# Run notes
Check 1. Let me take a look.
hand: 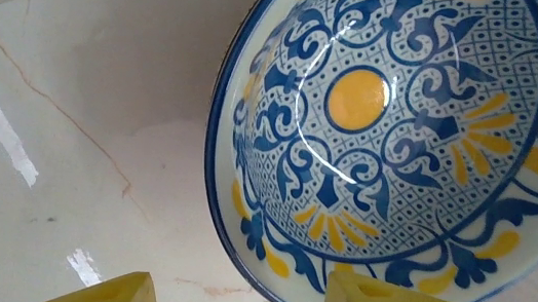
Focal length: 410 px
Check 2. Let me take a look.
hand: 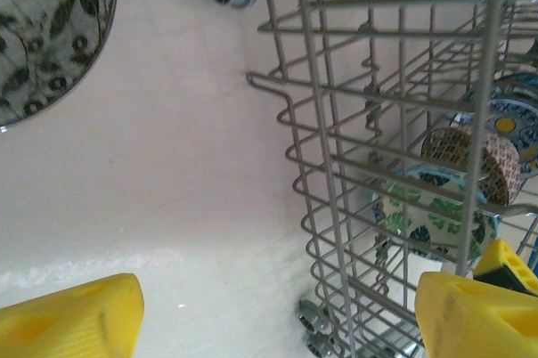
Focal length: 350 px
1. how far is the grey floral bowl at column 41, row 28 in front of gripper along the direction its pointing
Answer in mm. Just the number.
84
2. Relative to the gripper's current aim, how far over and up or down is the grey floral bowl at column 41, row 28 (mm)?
99 left / 59 up
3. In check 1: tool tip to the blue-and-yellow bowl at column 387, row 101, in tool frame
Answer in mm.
54 right / 22 up / 69 forward
